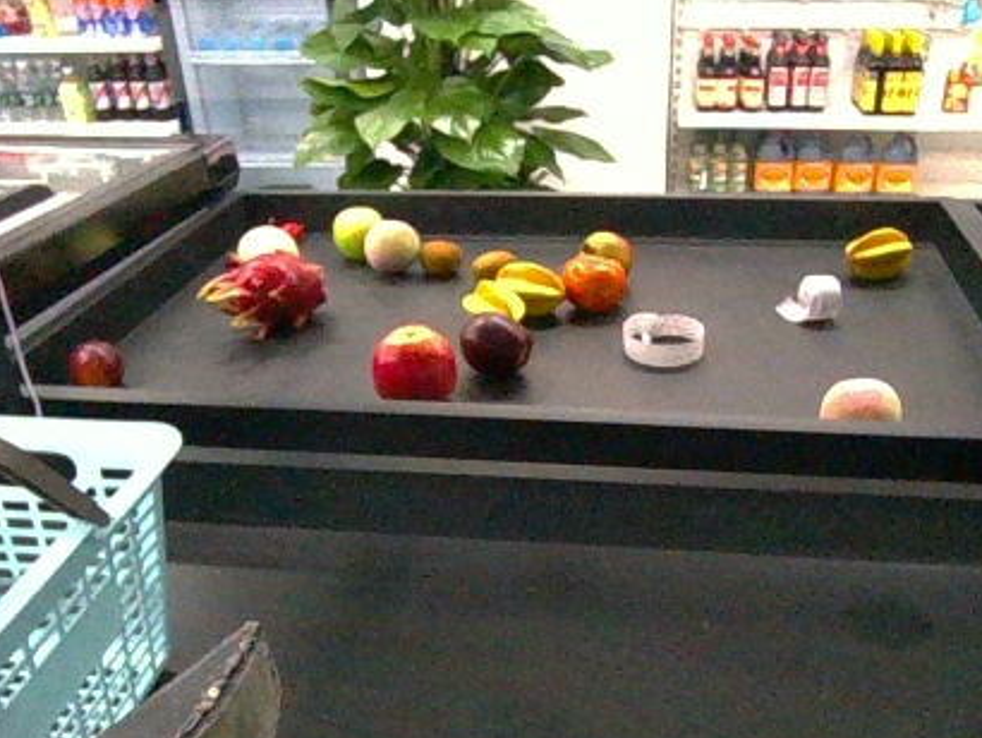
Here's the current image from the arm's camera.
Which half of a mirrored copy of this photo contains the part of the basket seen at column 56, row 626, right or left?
right
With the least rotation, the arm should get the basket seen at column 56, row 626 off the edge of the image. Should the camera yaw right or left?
right
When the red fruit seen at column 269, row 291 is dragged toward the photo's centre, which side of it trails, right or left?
left
